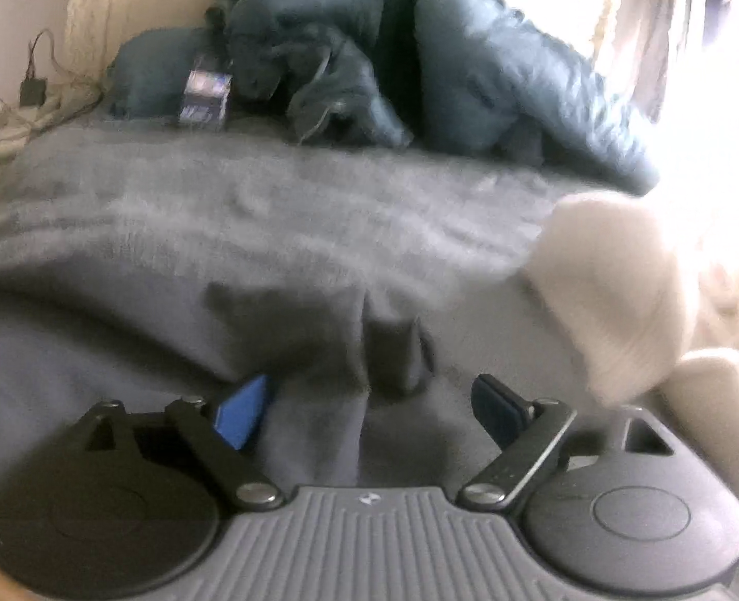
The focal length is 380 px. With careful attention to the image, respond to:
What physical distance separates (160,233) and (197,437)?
0.611 ft

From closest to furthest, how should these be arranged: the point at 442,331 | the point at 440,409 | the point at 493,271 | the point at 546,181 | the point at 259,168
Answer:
the point at 440,409 → the point at 442,331 → the point at 493,271 → the point at 259,168 → the point at 546,181

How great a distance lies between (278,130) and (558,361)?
0.44m

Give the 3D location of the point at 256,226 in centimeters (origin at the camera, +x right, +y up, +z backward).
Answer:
(-7.9, 5.2, -25.9)

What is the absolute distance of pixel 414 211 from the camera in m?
0.34

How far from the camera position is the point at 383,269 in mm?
243

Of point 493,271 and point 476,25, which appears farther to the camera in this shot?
point 476,25

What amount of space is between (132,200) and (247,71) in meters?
0.35

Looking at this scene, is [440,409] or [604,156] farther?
[604,156]

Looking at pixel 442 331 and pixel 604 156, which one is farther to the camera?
pixel 604 156

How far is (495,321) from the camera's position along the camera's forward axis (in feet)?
0.73

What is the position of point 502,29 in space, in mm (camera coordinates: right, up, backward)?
(201, 411, -457)

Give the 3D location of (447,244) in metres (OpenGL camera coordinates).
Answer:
(0.060, 0.044, -0.295)

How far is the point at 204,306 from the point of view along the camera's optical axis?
137 millimetres

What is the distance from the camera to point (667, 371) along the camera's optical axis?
171 mm

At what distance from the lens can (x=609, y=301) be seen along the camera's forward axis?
20.8cm

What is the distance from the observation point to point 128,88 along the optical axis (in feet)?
1.40

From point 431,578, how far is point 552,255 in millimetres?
254

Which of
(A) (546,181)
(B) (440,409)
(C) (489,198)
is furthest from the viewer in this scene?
(A) (546,181)

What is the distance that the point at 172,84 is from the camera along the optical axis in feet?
1.50

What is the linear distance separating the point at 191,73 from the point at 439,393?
57.2 cm

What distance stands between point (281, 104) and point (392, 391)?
503 mm

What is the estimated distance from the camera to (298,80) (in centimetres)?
45.8
